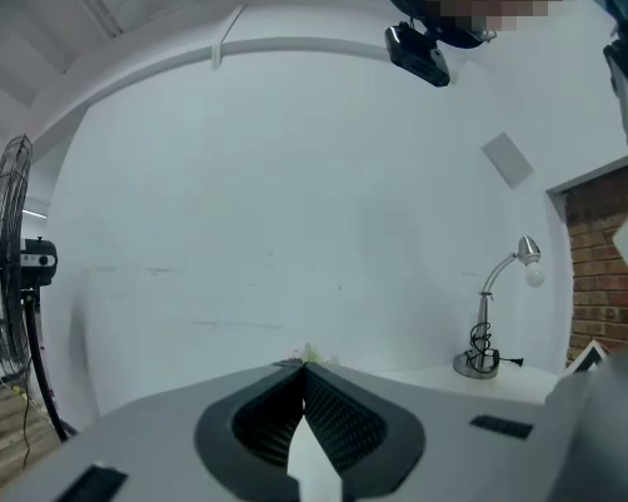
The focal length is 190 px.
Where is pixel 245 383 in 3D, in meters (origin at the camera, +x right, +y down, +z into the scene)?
(-0.032, 0.061, 0.072)

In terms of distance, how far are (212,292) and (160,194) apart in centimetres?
39.1

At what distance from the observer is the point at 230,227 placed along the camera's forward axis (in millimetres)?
523

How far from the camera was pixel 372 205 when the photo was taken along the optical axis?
0.563 metres

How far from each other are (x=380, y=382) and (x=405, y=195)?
618mm

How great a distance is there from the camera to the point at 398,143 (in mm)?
616

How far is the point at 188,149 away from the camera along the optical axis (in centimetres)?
56.0

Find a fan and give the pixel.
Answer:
(10, 268)

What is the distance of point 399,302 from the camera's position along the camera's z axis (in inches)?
20.43

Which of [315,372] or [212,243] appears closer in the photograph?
[315,372]

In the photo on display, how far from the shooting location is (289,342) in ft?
1.563

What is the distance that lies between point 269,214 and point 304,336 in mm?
358

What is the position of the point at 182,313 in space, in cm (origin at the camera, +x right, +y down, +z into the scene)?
(-39.2, 17.8, 46.7)

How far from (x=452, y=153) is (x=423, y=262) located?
48.6 centimetres

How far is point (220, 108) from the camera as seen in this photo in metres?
0.597

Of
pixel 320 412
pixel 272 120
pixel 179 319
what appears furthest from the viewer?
pixel 272 120

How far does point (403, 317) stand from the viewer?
51.2 cm

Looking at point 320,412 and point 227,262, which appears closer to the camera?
point 320,412
